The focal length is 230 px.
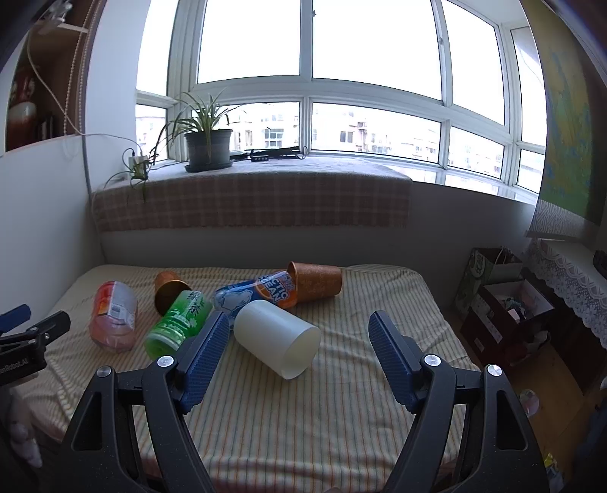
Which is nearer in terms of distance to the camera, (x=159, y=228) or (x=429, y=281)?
(x=159, y=228)

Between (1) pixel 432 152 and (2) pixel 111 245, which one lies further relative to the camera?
(1) pixel 432 152

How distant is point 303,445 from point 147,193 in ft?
2.079

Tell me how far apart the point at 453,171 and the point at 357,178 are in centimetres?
112.9

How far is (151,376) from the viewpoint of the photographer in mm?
61

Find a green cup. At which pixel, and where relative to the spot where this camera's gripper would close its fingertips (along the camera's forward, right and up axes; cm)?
(178, 324), offset (13.6, -15.8, -5.6)

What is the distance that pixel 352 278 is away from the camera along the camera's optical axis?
0.458m

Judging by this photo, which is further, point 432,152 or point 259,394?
point 432,152

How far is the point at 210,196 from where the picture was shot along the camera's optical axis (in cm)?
52.8

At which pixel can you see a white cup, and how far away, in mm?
(274, 343), 240 mm

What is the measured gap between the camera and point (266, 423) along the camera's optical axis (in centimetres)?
20.6

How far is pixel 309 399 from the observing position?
0.237 meters

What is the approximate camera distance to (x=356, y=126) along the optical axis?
1.149 meters

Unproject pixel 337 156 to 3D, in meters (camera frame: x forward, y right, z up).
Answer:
(1.144, 0.200, 0.506)

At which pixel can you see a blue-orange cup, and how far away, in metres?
(258, 294), 0.334 metres

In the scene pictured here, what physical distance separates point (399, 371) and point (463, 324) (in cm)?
74.1

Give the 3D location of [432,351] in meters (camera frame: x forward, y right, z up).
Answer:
(0.284, 0.198, -0.147)

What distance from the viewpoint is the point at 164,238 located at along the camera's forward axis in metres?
0.566

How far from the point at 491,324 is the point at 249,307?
635 mm

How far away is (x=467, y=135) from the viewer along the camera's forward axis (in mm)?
1125

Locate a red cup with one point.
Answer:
[113,314]
